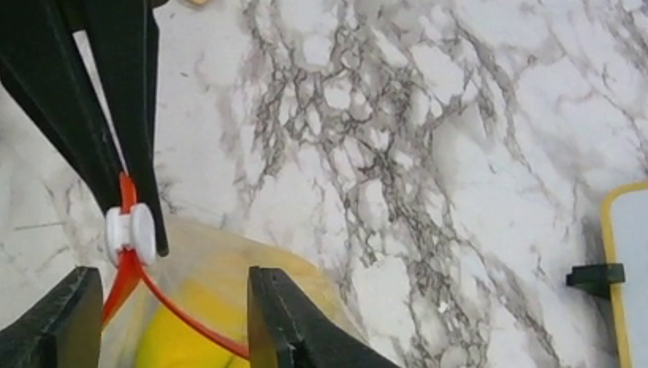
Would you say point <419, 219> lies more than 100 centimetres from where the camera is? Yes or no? No
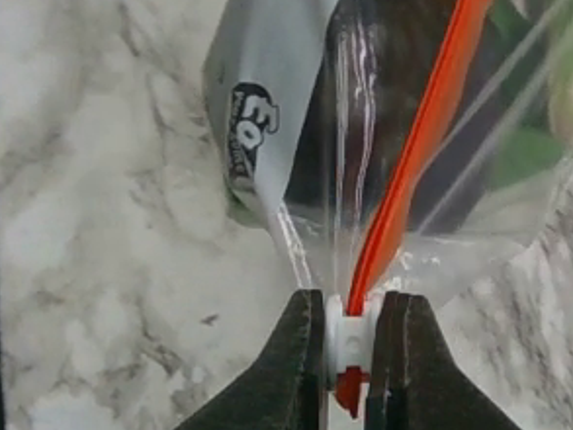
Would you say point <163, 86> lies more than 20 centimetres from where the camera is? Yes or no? Yes
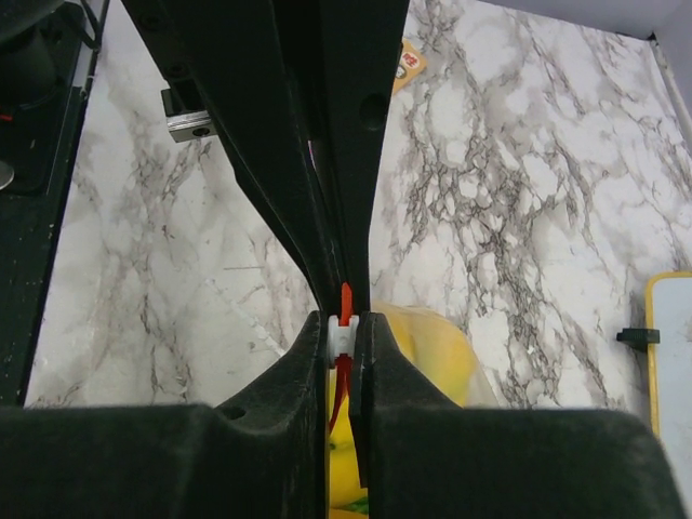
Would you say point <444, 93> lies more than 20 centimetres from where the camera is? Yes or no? Yes
